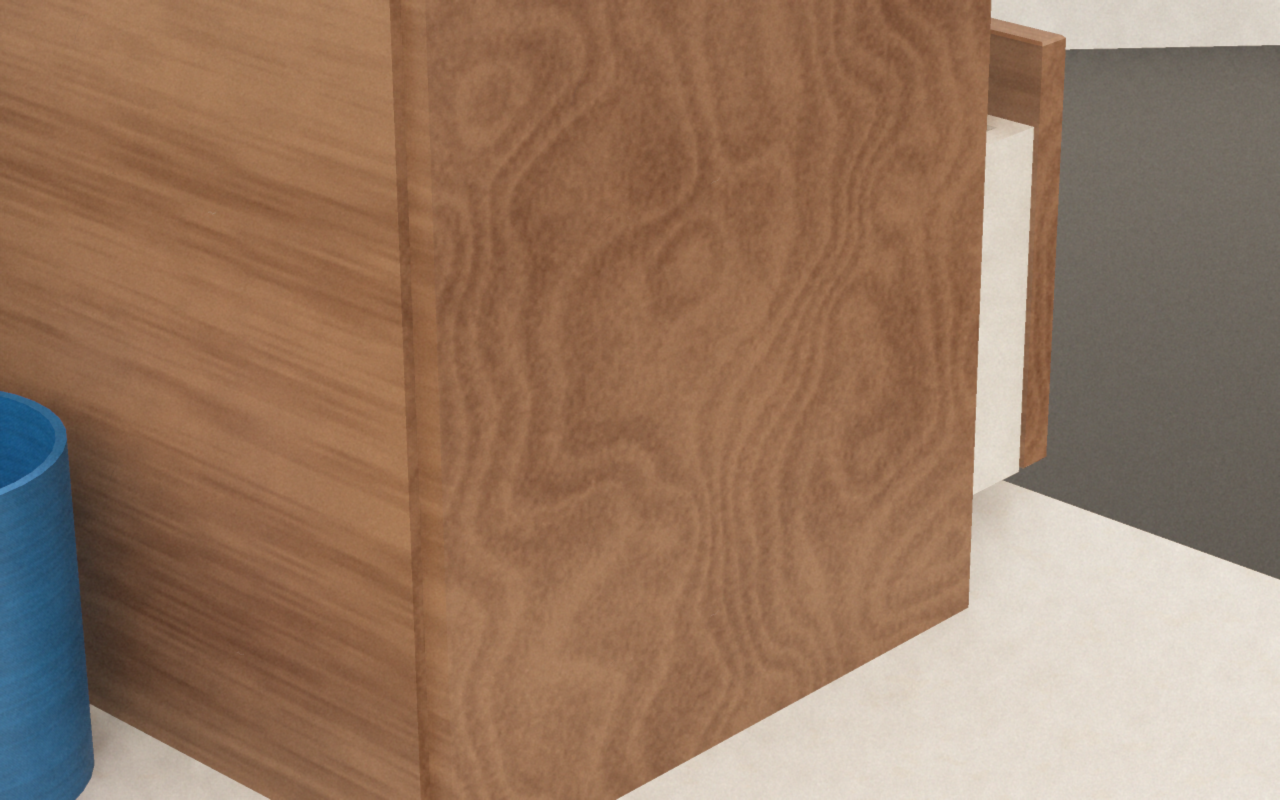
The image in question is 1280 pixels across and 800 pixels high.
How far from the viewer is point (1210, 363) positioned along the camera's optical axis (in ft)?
11.306

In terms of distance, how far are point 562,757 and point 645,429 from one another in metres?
0.092

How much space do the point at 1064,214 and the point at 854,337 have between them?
118.12 inches

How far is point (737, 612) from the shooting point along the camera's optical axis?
2.970 ft

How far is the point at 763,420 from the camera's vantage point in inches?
35.04

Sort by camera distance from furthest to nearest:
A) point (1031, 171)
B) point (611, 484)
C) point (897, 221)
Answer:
point (1031, 171) > point (897, 221) > point (611, 484)

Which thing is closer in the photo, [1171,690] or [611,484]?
[611,484]

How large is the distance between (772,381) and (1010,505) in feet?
0.639

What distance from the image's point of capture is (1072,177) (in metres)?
3.991

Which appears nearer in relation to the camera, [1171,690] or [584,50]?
[584,50]

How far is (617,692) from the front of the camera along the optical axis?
0.875m

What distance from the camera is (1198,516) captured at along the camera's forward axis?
10.171ft

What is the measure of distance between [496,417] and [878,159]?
0.500ft

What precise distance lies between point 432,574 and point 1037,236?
0.281 m

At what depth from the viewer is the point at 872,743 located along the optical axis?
0.915 meters

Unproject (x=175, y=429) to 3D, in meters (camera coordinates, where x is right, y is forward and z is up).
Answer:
(-0.125, 0.868, -0.008)

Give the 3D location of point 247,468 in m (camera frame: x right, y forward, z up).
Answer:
(-0.103, 0.850, -0.018)

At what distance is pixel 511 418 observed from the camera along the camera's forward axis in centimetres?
81.3

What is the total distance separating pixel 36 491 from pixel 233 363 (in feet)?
0.206

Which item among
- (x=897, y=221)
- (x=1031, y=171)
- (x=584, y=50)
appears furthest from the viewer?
(x=1031, y=171)

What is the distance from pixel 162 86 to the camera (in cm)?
82.6

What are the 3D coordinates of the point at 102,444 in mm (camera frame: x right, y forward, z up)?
(-149, 895, -12)
